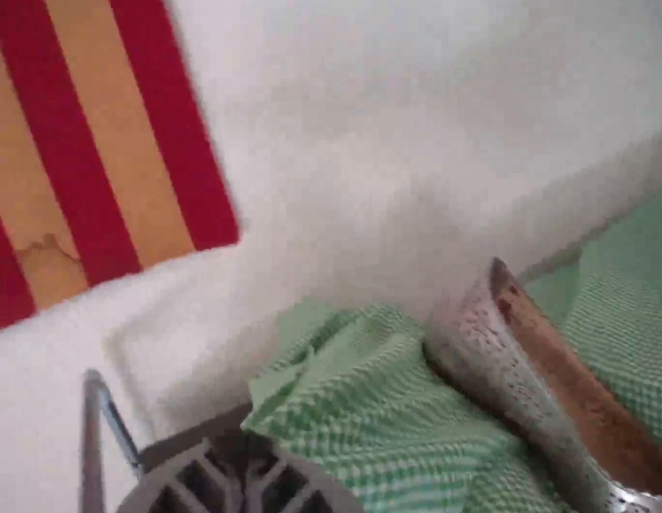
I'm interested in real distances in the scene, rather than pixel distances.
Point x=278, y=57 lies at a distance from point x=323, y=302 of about 0.237 metres.
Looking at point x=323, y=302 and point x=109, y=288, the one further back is point x=323, y=302.
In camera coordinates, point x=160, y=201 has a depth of 0.405 metres.
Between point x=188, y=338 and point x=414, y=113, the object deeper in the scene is point x=414, y=113.
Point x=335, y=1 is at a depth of 0.466 metres.
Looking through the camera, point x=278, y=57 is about 0.448 metres away.
